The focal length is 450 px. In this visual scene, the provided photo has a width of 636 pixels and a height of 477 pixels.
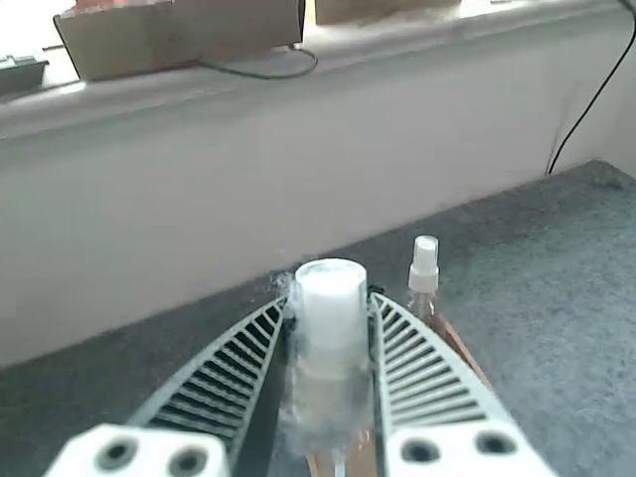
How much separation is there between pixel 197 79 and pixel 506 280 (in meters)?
0.39

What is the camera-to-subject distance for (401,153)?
0.56 m

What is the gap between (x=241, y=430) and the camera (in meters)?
0.09

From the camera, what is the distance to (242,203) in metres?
0.49

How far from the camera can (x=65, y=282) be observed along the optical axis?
17.65 inches

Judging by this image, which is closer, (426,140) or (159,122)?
(159,122)

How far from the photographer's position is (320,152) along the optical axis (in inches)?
19.86

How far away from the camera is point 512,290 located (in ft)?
1.62

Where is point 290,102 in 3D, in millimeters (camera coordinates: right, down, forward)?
(-28, -138, 461)

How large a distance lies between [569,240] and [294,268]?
0.34 meters

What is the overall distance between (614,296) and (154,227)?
485 mm

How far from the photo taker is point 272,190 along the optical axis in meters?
0.50

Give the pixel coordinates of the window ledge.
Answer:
(109, 101)

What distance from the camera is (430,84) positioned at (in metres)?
0.53

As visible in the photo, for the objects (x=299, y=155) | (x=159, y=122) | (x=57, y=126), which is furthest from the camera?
(x=299, y=155)

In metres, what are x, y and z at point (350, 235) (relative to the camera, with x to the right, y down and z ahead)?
(0.043, -0.003, 0.584)

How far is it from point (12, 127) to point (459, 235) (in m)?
0.49

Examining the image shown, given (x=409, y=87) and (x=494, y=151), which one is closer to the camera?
(x=409, y=87)
